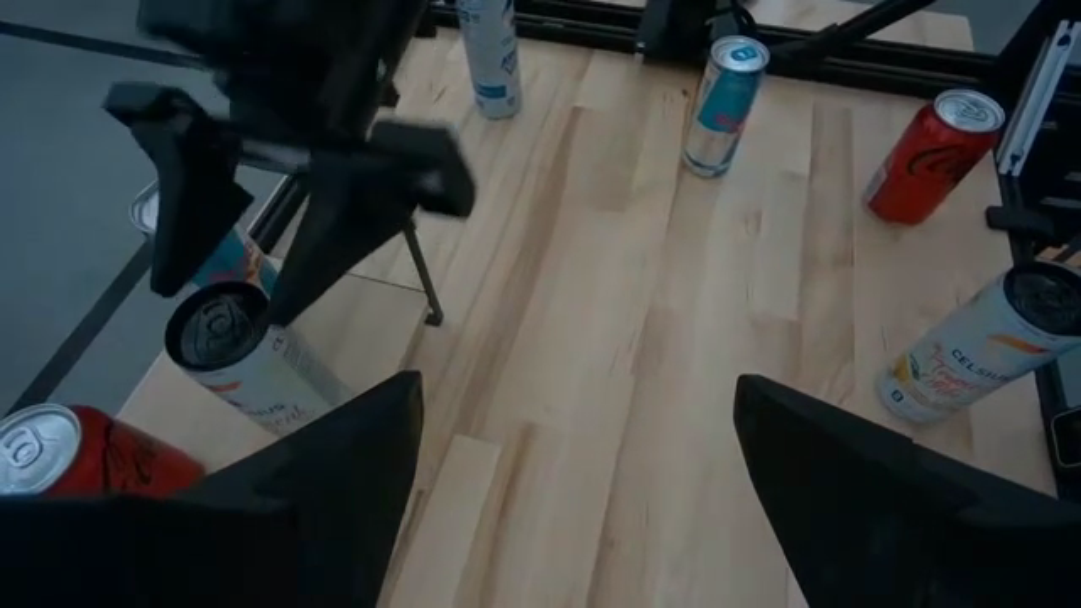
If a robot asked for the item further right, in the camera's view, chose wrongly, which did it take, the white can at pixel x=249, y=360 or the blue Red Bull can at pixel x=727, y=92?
The white can.
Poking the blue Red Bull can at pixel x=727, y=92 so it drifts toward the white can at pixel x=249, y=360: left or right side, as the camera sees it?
Right.
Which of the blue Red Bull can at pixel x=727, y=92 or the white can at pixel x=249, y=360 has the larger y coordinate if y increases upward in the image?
The blue Red Bull can.
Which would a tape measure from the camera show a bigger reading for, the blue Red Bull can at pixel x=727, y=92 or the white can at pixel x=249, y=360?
The blue Red Bull can.
